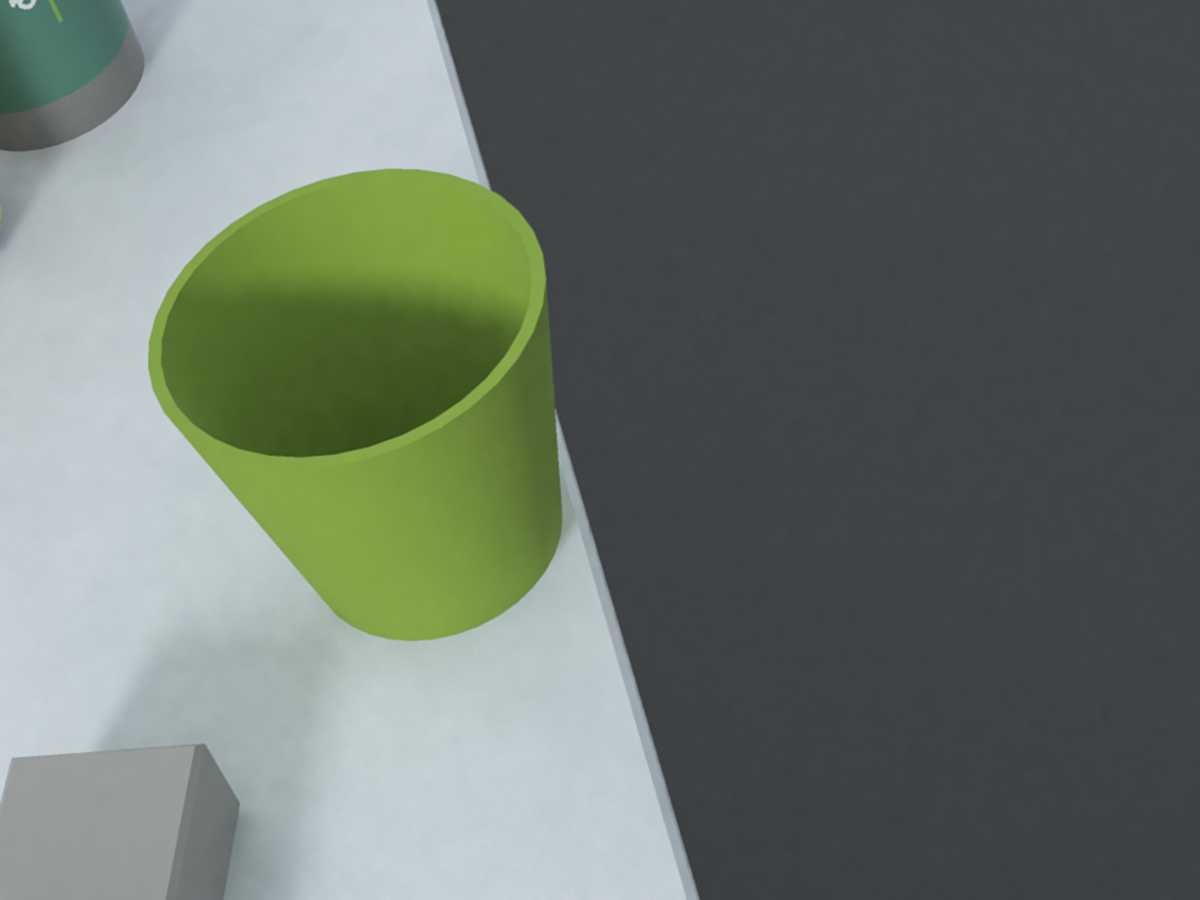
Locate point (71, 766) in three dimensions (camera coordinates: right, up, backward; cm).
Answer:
(-11.4, -6.9, -50.7)

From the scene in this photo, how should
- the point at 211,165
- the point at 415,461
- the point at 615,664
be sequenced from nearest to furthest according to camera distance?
the point at 415,461
the point at 615,664
the point at 211,165

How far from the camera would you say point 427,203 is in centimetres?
53.4

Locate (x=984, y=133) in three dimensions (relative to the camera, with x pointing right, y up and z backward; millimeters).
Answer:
(265, 218, -1610)

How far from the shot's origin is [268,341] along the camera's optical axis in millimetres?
547

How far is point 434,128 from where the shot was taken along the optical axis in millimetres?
665

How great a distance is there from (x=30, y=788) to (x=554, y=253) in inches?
44.76

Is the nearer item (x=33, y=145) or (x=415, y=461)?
(x=415, y=461)

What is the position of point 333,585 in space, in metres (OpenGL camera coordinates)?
(-0.060, -0.031, -0.529)

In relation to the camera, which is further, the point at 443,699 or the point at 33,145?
the point at 33,145

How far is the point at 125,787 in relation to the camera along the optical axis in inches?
19.68

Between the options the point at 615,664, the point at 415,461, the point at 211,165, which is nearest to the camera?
the point at 415,461

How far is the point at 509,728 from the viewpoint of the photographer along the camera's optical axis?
524mm

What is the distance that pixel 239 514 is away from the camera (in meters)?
0.583

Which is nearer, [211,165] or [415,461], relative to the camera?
[415,461]

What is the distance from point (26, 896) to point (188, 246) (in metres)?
0.224

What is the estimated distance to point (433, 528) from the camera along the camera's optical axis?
50.5cm

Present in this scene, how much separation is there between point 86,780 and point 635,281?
3.627ft

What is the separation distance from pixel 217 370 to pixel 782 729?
2.737ft

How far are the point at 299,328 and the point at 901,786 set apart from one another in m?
0.801

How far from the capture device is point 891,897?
1.243 m

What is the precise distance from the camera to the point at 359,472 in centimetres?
48.0

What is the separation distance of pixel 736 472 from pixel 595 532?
0.096 meters
